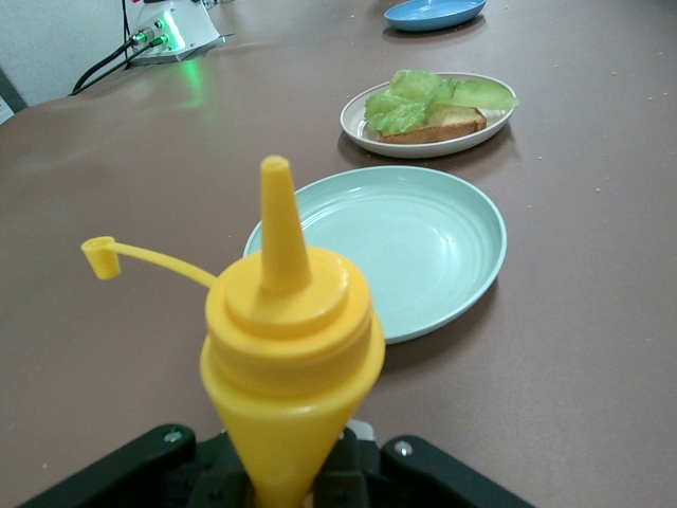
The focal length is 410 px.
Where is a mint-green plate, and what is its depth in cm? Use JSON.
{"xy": [424, 233], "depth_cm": 33.4}
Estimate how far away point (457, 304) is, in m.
0.268
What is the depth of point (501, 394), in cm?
22.8
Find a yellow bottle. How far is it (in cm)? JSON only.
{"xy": [294, 348], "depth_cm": 8.2}
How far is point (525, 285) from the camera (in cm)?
28.3
